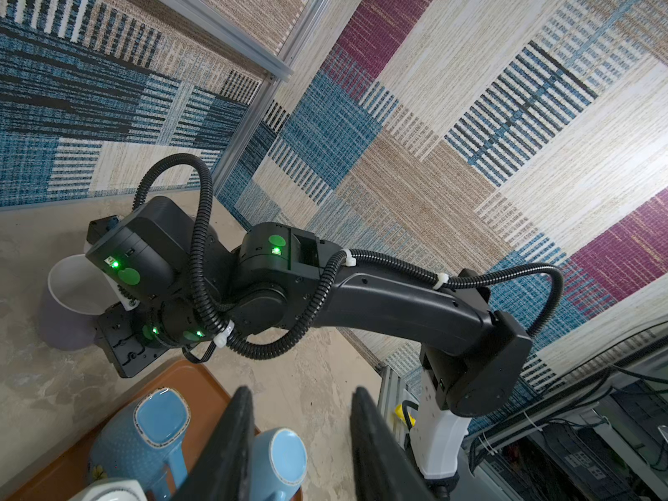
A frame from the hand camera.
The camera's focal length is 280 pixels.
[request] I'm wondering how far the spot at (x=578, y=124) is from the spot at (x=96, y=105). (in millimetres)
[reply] 884 mm
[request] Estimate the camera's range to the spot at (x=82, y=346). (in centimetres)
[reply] 34.6 cm
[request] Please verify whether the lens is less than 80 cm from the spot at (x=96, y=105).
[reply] yes
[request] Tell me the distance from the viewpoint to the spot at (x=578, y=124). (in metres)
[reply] 0.587 m
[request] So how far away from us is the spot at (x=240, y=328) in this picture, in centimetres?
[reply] 21.7 cm
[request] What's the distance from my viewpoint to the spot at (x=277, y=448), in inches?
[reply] 13.2 in
